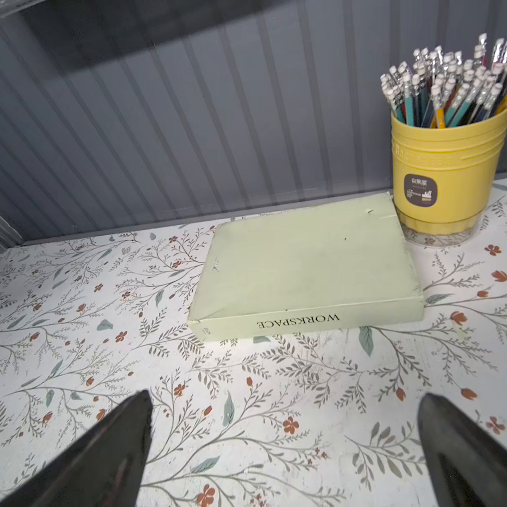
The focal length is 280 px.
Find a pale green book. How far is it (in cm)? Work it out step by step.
Location: (302, 270)
Edge pixels: (198, 283), (409, 255)
Size in the image = √((409 − 198)² + (283 − 255)²) = 213 px
True size ≈ 26.9 cm
Distance = focal length × true size / size in the image = 280 × 26.9 / 213 = 35.4 cm
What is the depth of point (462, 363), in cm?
27.4
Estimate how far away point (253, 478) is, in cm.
25.0
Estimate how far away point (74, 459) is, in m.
0.066
